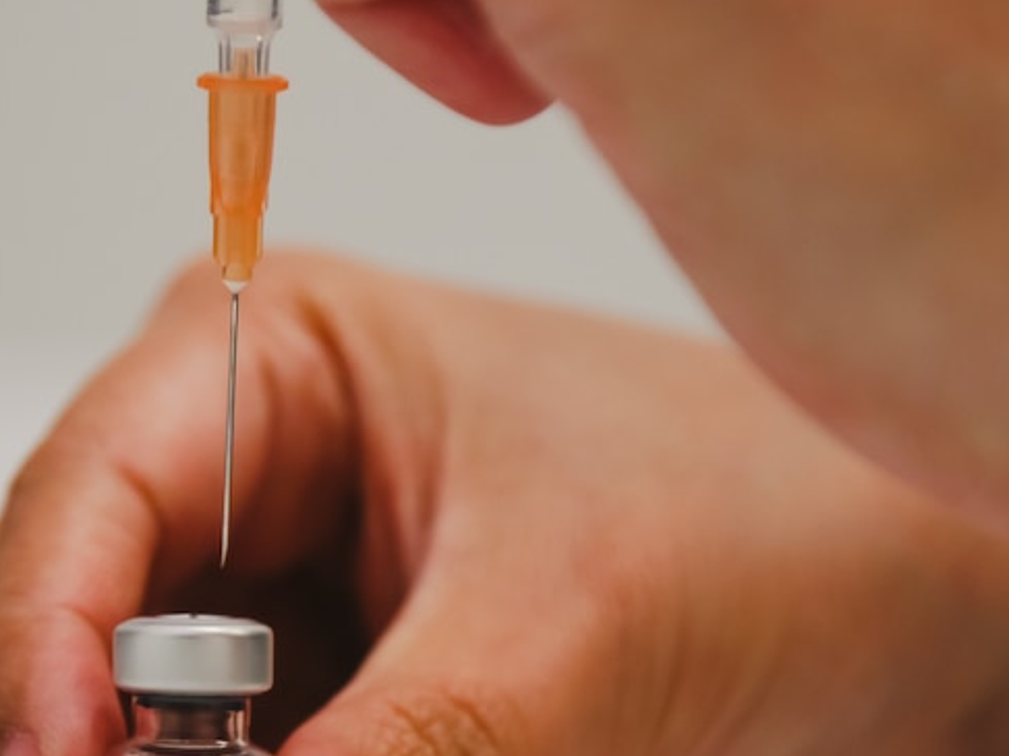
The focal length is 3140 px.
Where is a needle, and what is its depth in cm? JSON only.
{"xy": [228, 431], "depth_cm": 29.0}
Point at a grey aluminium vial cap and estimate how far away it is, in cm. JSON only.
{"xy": [193, 655], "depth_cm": 26.5}
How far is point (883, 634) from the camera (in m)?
0.333
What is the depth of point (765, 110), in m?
0.240
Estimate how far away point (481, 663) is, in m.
0.283
